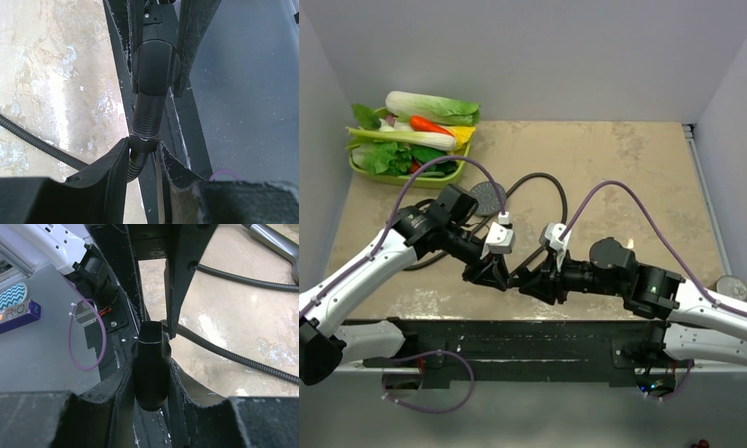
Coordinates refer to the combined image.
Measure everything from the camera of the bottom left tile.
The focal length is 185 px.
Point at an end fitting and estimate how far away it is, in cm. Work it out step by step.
Location: (151, 359)
Edges: (132, 366), (170, 366)
Size in pixels = 170 - 132 = 38 px
True size ~ 2.3 cm
Distance = focal length * true size / size in pixels = 185 * 2.3 / 38 = 11.2 cm
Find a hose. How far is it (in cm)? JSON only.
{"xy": [233, 357], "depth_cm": 32.2}
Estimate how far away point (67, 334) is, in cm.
47.9
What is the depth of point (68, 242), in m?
0.325
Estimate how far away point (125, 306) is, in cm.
46.1
